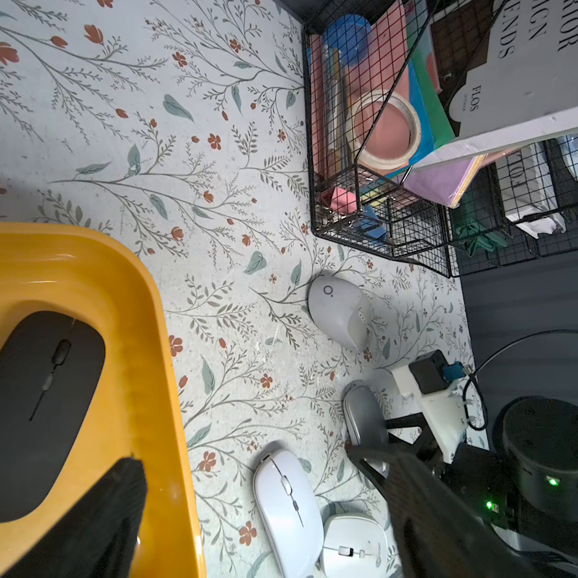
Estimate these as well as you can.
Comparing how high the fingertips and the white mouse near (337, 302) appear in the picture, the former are lower.
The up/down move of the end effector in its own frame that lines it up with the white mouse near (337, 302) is 3.6 inches down.
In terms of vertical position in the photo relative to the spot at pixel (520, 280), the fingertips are further down.
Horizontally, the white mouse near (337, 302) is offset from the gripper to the right.
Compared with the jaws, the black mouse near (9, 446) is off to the left.
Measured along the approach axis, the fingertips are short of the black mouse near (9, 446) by 2.3 inches.
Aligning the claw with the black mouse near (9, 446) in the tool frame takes 5.3 inches to the left and 2.4 inches down.
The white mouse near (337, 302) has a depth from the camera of 14.6 inches.
